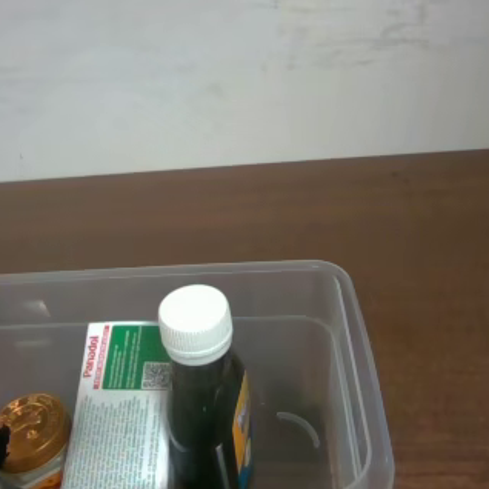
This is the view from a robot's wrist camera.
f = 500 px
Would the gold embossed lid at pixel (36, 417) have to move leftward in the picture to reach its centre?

No.

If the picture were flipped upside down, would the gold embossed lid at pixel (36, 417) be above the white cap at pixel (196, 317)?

Yes.

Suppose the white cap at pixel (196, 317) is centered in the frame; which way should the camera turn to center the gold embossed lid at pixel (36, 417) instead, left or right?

Left.

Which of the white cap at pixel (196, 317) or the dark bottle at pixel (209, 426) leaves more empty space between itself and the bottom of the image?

The white cap.

